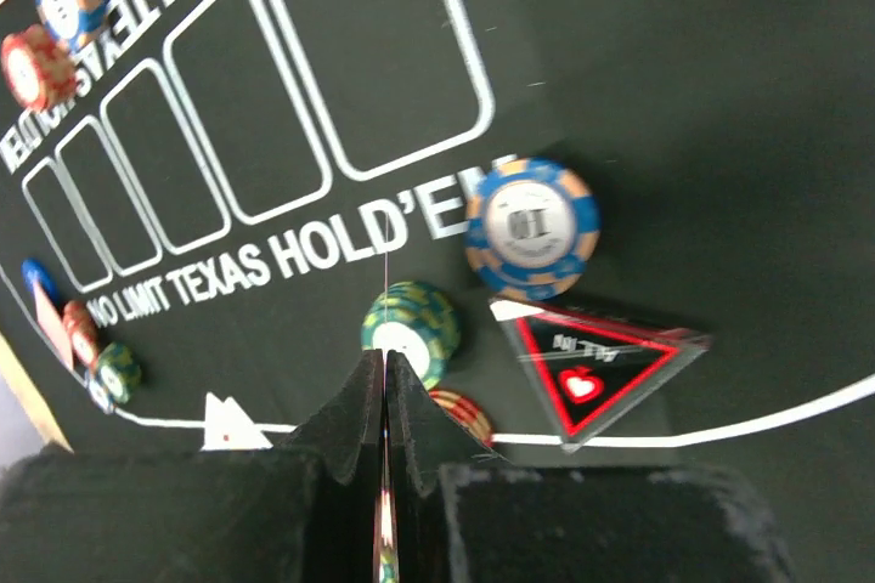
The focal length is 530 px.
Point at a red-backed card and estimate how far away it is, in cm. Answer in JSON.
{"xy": [49, 318], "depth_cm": 47.7}
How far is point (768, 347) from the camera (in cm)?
15.7
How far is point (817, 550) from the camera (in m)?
0.174
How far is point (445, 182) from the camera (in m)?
0.194
